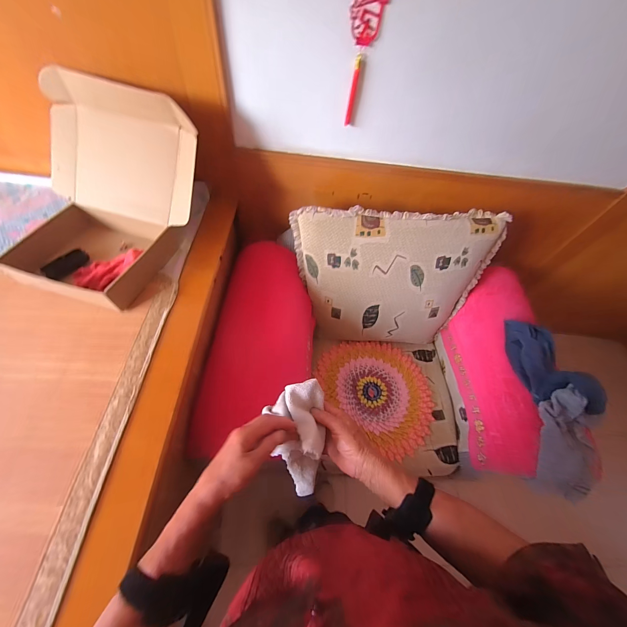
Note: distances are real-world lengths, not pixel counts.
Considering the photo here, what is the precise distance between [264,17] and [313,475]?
0.911 m

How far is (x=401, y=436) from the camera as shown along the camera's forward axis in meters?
0.881

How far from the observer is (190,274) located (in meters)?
0.746

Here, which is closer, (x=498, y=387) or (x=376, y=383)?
(x=498, y=387)

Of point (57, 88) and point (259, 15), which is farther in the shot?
point (57, 88)

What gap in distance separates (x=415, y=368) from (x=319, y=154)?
0.808 metres

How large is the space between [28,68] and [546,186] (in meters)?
1.488

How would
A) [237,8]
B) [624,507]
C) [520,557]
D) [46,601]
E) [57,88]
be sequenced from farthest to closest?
[624,507], [57,88], [237,8], [46,601], [520,557]

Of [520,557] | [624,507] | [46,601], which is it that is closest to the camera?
[520,557]

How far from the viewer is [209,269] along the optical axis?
764 millimetres

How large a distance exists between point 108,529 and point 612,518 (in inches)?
66.60

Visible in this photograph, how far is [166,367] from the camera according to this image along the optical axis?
0.607 meters

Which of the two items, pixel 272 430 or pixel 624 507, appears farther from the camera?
pixel 624 507

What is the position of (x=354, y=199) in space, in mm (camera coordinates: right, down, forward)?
(140, -386, 915)

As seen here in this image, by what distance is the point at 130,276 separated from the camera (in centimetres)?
66.0

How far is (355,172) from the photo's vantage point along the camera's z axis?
2.801ft

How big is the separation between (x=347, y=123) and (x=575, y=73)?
0.575m

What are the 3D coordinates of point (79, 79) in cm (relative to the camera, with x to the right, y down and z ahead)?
(-58.2, -58.2, 66.9)

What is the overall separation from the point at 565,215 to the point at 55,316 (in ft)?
5.130

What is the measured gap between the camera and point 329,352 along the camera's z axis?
3.436 ft

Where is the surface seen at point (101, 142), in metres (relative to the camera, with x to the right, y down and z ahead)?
(-0.587, -0.474, 0.745)

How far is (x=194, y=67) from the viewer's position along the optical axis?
2.080 ft

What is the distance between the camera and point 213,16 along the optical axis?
570 millimetres
